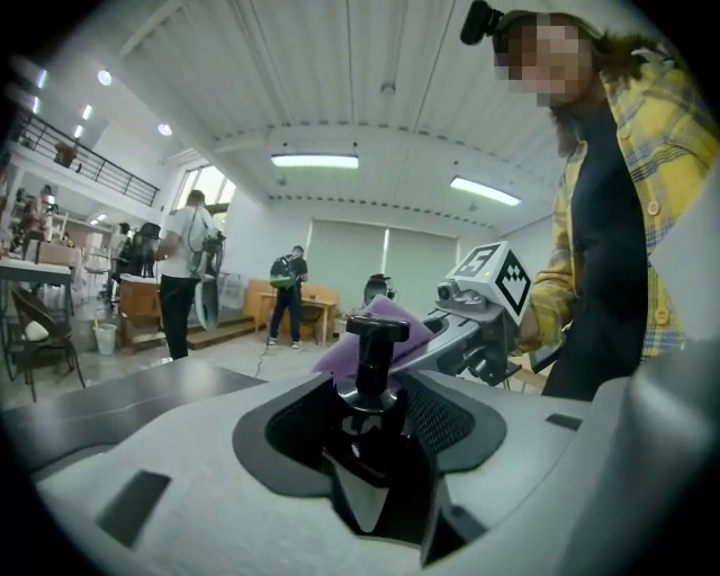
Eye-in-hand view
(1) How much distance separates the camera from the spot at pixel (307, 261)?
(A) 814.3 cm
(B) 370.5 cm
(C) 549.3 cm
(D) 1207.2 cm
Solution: (B) 370.5 cm
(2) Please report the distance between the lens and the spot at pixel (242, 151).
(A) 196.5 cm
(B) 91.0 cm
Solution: (A) 196.5 cm
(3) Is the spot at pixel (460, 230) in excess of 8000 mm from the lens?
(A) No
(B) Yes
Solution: (A) No
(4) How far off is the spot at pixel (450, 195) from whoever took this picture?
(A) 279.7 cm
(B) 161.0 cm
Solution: (A) 279.7 cm
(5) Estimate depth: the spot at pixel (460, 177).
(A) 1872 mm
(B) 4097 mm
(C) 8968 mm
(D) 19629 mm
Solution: (A) 1872 mm
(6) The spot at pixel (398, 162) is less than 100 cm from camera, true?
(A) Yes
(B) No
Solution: (B) No
